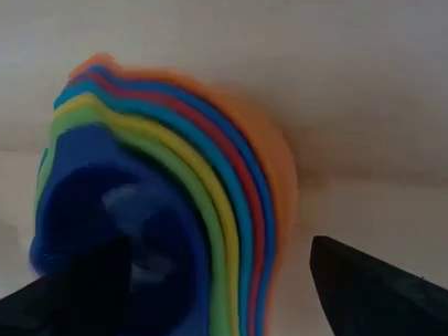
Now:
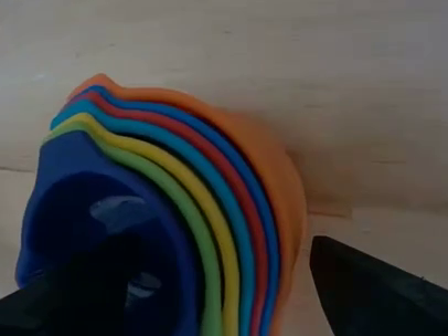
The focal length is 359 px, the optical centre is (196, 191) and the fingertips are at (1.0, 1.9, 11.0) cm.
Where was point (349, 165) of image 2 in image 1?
[334, 139]
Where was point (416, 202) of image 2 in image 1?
[397, 175]
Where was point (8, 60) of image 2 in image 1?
out of view
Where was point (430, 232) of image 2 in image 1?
[411, 203]
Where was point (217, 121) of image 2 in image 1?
[220, 103]
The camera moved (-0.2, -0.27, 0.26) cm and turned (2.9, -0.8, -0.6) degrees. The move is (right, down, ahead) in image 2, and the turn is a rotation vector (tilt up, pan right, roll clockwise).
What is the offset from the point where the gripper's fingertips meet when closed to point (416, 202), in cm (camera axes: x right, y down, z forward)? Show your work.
Match in image 1: (397, 175)
Lens distortion: small, but the parallax is too slight for a reliable depth
Depth ≈ 11.6 cm
Right of the camera = (x - centre x) · depth / focal length = (416 - 196) · 11.6 / 359 = 7.1 cm
Down from the camera = (y - centre y) · depth / focal length = (202 - 191) · 11.6 / 359 = 0.4 cm
From the fingertips = (right, down, depth) - fingertips = (7.1, 0.4, 11.6) - (1.0, 1.9, 11.0) = (6.1, -1.5, 0.6) cm
Between the fingers? no
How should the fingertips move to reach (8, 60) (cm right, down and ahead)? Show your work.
Match in image 1: out of view, so can't triangulate
Depth ≈ 18.4 cm
Right of the camera ≈ -9.8 cm
Down from the camera ≈ -6.8 cm
From the fingertips = (right, down, depth) - fingertips = (-9.8, -6.8, 18.4) - (1.0, 1.9, 11.0) = (-10.8, -8.7, 7.4) cm
Between the fingers? no
